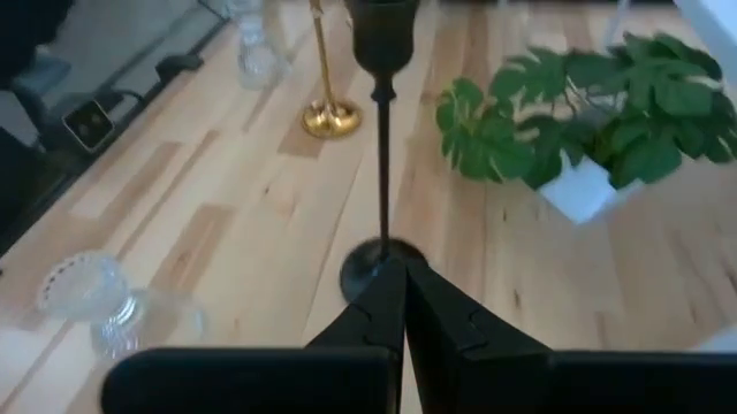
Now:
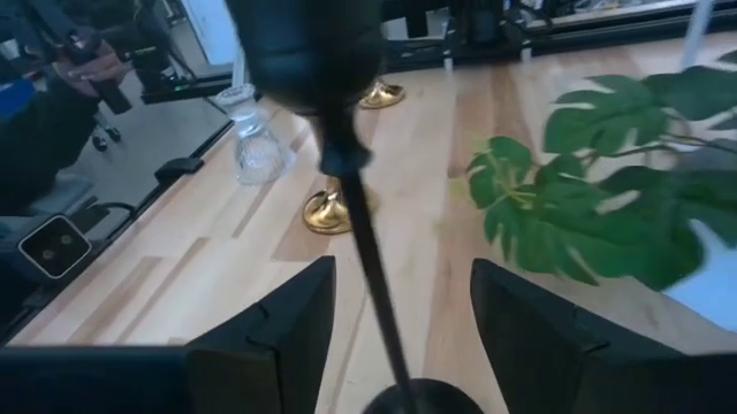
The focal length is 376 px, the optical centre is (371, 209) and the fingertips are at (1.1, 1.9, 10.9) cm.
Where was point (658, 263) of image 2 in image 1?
[536, 172]
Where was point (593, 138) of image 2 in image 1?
[521, 92]
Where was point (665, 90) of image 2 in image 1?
[569, 65]
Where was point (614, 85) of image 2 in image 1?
[541, 57]
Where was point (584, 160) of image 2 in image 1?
[515, 104]
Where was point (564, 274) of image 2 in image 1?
[486, 176]
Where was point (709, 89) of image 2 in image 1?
[593, 68]
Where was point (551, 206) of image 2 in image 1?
[486, 133]
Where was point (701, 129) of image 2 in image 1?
[582, 94]
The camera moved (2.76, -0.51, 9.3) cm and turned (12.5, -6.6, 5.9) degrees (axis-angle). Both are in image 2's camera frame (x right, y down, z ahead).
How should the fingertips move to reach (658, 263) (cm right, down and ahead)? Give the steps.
In image 1: (536, 172)
Lens distortion: small
Corrected for the turn = (536, 172) rotated by (-12.5, 6.6, -5.9) degrees = (589, 234)
Disparity in x = 589 - 658 = -69 px
Pixels from centre = 589 - 371 = 218 px
Depth = (focal length × move right - pixels from centre × move ahead) / disparity = (376 × 2.76 - 218 × 9.3) / (-69) = (1037.76 - 2027.4) / (-69) = -989.64 / (-69) = 14.3 cm
Right of the camera = (x - centre x) × depth / focal length = (658 - 371) × 14.3 / 376 = 10.9 cm
Down from the camera = (y - centre y) × depth / focal length = (263 - 209) × 14.3 / 376 = 2.1 cm
Offset = (right, down, depth) - fingertips = (10.9, 2.1, 14.3) - (1.1, 1.9, 10.9) = (9.8, 0.2, 3.4) cm
Between the fingers? no
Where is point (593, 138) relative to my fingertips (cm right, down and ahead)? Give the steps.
In image 1: (521, 92)
Lens distortion: small
Corrected for the turn = (521, 92) rotated by (-12.5, 6.6, -5.9) degrees = (556, 157)
Disparity in x = 556 - 593 = -37 px
Pixels from centre = 556 - 371 = 185 px
Depth = (focal length × move right - pixels from centre × move ahead) / disparity = (376 × 2.76 - 185 × 9.3) / (-37) = (1037.76 - 1720.5) / (-37) = -682.74 / (-37) = 18.5 cm
Right of the camera = (x - centre x) × depth / focal length = (593 - 371) × 18.5 / 376 = 10.9 cm
Down from the camera = (y - centre y) × depth / focal length = (138 - 209) × 18.5 / 376 = -3.5 cm
Offset = (right, down, depth) - fingertips = (10.9, -3.5, 18.5) - (1.1, 1.9, 10.9) = (9.8, -5.4, 7.6) cm
Between the fingers? no
